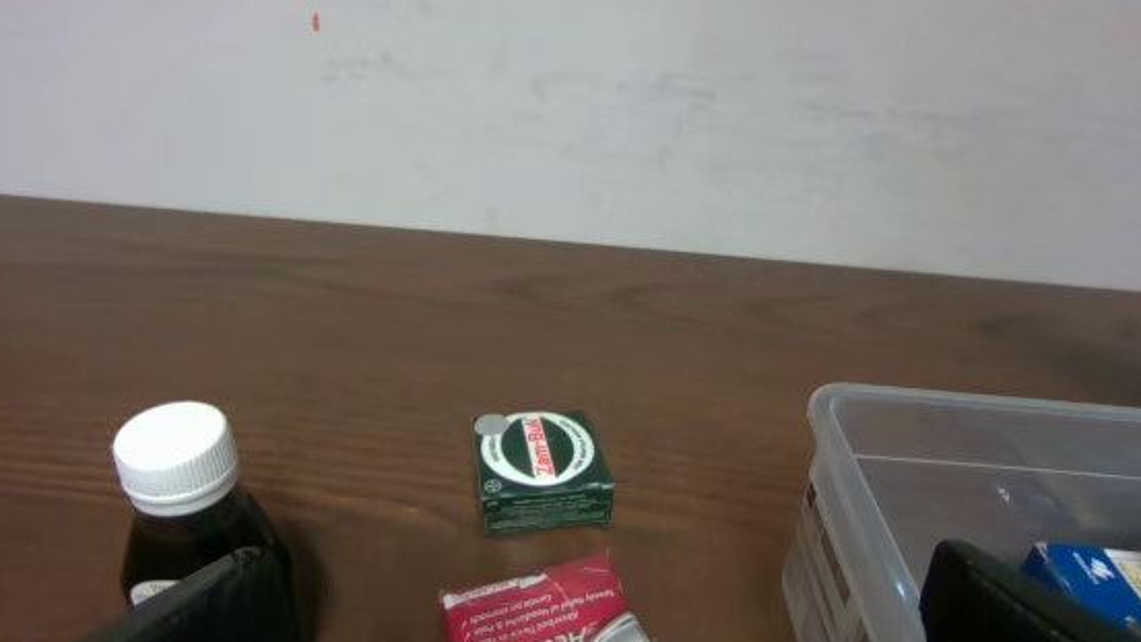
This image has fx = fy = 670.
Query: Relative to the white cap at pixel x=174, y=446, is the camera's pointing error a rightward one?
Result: yes
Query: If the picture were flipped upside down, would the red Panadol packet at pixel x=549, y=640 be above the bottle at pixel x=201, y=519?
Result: yes
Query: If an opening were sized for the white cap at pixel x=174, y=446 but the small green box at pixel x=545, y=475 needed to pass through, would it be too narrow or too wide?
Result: too narrow
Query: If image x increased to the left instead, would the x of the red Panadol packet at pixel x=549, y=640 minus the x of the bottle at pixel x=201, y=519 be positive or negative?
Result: negative
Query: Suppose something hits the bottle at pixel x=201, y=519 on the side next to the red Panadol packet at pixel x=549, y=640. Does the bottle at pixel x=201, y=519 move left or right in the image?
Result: left
